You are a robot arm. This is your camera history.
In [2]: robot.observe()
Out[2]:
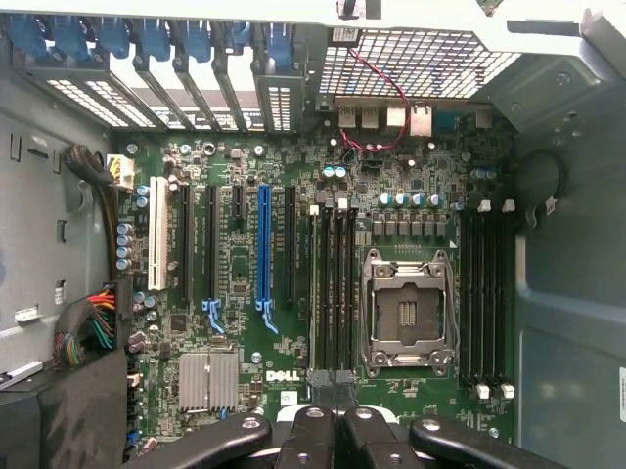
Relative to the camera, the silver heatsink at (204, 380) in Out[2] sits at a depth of 30 centimeters.
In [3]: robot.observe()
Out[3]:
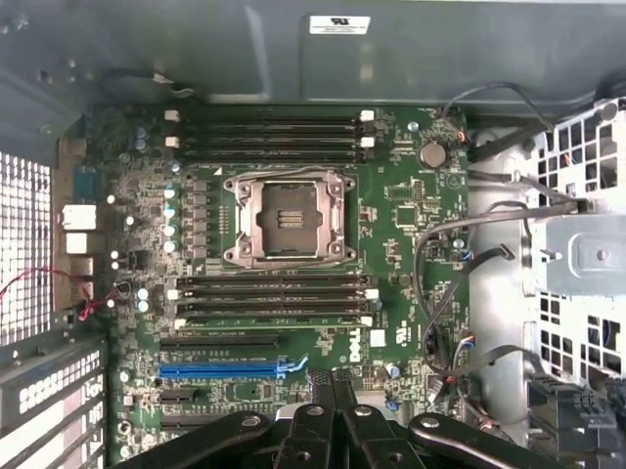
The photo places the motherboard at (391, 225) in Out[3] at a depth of 31 centimeters.
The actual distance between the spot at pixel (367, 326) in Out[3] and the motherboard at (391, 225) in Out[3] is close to 8 centimeters.
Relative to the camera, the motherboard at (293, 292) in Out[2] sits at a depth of 31 centimeters.
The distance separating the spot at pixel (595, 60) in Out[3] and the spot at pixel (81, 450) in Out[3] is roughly 43 centimeters.
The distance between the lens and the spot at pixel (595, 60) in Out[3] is 24 centimeters.
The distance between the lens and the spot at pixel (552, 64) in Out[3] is 25 centimeters.
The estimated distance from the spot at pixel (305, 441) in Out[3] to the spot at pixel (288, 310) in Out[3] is 22 centimeters.
